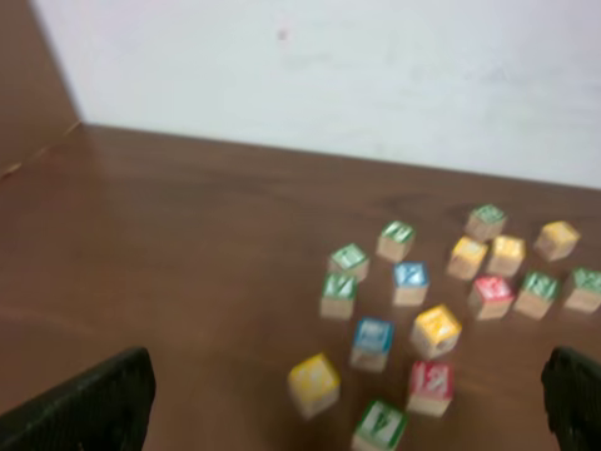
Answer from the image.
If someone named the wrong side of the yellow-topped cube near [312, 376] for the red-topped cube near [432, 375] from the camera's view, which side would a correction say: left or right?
Right.

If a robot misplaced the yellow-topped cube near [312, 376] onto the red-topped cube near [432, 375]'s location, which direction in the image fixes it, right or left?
Left.

